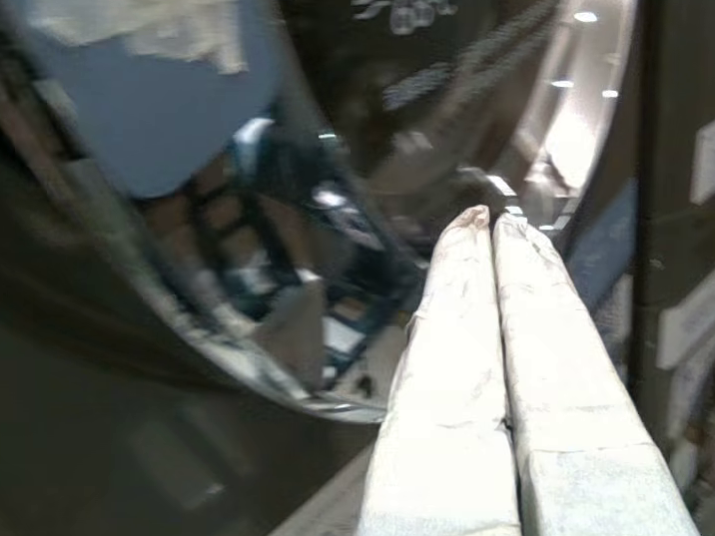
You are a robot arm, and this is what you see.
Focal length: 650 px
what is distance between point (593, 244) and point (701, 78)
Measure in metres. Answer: That's roughly 0.253 metres.
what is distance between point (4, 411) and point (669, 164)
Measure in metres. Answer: That's roughly 0.674 metres.
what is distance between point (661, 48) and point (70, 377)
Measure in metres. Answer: That's roughly 0.614 metres.
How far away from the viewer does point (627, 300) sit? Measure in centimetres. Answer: Close to 69.5 centimetres.
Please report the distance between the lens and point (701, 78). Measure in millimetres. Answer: The camera is 670 millimetres from point (701, 78).
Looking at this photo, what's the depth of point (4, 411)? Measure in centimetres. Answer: Depth: 26.6 centimetres.
